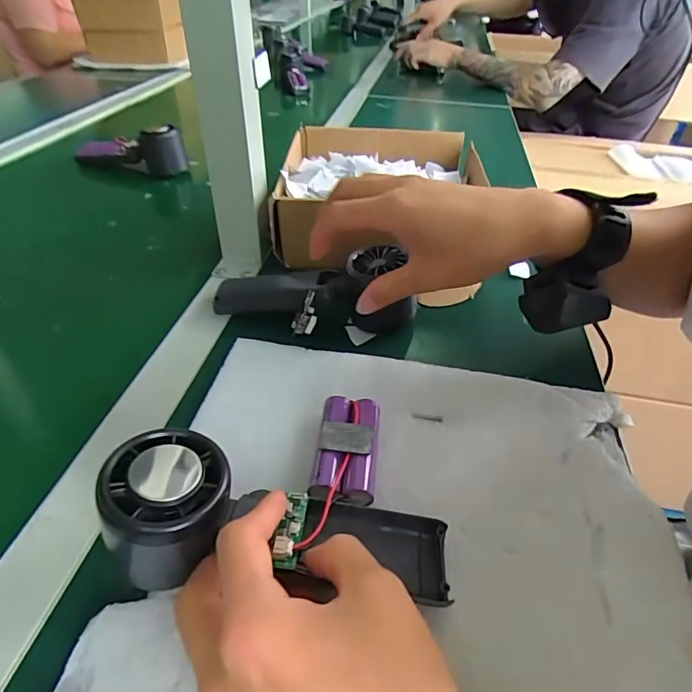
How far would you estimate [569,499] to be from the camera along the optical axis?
0.872ft

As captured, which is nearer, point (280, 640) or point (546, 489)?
point (280, 640)

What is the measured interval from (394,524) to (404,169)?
16.86 inches

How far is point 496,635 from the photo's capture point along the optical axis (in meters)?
0.216

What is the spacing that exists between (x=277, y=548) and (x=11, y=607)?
0.443ft

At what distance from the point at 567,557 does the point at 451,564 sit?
6.0 cm

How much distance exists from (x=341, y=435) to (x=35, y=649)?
0.172 metres

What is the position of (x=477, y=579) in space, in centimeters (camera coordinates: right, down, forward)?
(6.6, 11.7, 23.4)

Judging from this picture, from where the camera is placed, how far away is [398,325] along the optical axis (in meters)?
0.381

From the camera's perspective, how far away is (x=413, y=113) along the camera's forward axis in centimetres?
99.0

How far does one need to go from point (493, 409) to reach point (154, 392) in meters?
0.231

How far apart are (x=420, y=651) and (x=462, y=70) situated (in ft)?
4.226

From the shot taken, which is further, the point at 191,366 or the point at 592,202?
the point at 191,366

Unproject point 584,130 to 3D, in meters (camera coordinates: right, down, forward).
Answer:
(0.605, -0.546, 1.181)

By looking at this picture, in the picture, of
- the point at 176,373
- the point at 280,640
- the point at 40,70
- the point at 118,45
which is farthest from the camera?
the point at 40,70

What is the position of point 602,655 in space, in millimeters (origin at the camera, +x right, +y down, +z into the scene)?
(114, 138, 207)

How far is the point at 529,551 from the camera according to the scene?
0.796 feet

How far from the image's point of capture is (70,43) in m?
1.387

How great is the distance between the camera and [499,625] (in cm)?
21.9

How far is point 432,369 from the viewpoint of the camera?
1.111 feet

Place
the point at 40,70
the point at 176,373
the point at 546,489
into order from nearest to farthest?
the point at 546,489
the point at 176,373
the point at 40,70

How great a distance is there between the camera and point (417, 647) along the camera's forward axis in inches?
6.08

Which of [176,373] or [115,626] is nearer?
[115,626]
